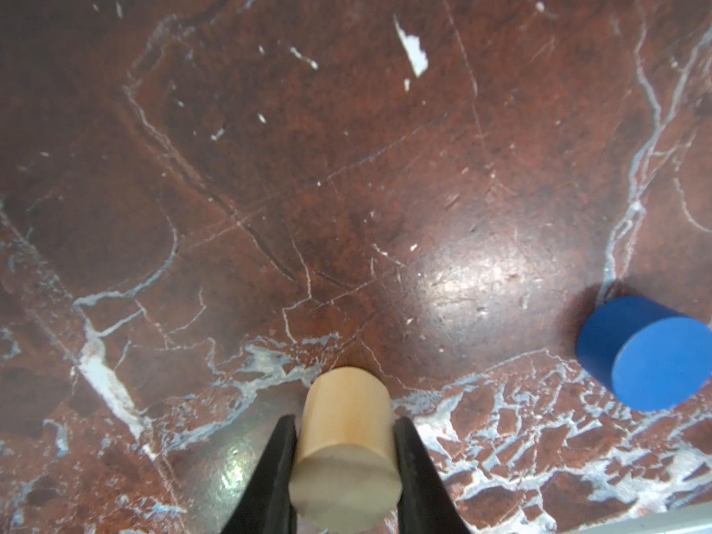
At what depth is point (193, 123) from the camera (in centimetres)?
8.3

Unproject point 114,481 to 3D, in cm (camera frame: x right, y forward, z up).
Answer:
(-9.5, 11.8, -7.9)

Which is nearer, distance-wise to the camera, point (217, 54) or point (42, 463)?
point (217, 54)

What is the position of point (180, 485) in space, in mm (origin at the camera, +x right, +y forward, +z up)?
(-70, 119, -81)

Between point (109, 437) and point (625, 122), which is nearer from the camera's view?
point (625, 122)

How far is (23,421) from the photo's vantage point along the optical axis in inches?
4.34

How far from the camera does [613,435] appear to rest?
4.49 inches

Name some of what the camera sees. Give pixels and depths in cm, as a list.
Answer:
- dark blue cylinder (648, 354): 8.7 cm
- tan cylinder (345, 444): 7.6 cm

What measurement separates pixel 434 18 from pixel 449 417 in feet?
0.385

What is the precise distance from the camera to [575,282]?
0.097 meters

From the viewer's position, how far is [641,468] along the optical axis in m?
0.119

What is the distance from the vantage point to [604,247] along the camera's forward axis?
0.094 metres

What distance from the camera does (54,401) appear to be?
10.8 centimetres

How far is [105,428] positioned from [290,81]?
5.17 inches

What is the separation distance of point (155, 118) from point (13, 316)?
0.264 feet

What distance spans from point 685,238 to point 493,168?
66 mm

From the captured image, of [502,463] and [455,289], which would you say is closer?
[455,289]

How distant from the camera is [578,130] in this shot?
8.5 centimetres
